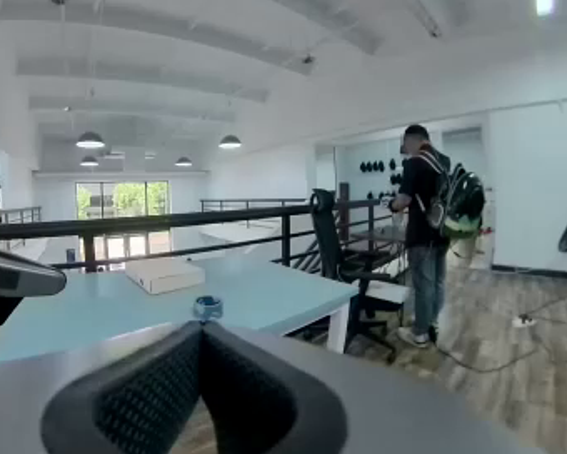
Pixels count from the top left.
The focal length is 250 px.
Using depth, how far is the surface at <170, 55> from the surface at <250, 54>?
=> 1.47 meters
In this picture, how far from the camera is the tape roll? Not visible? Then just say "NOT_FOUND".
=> 0.70 meters
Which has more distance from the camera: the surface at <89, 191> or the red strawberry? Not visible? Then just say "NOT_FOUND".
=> NOT_FOUND
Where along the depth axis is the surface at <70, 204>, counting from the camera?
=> 4.64 meters
